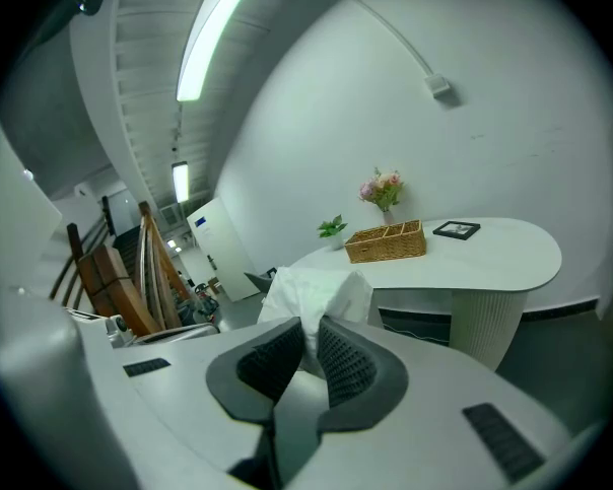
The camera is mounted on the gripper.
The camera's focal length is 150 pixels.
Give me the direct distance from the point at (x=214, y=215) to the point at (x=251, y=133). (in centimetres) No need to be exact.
195 centimetres
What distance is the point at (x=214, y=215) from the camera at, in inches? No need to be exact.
106 inches
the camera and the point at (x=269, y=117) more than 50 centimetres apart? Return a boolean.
true
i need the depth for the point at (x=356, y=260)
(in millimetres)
642 millimetres
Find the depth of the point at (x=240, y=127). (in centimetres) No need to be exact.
135 centimetres
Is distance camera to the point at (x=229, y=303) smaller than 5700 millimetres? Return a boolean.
true
